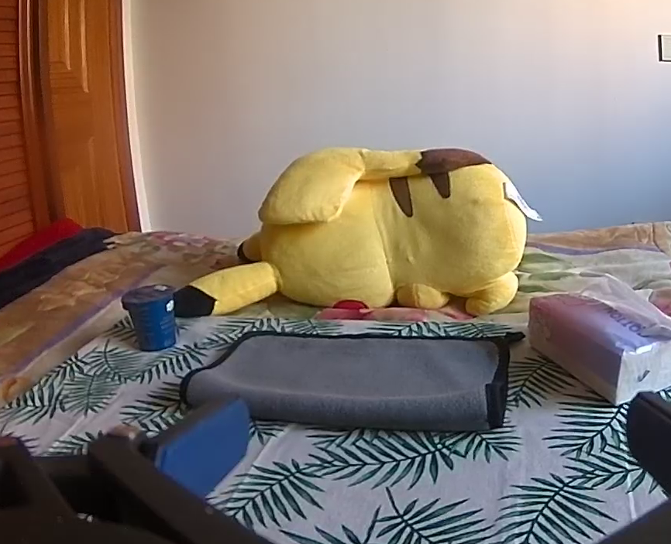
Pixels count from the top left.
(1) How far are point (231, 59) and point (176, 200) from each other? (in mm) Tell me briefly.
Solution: As the crow flies, point (231, 59) to point (176, 200) is 550 millimeters.
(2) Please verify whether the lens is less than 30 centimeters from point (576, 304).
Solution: Nope.
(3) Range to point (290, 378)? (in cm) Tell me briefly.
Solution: Along the camera's viewing axis, point (290, 378) is 53.7 centimeters out.
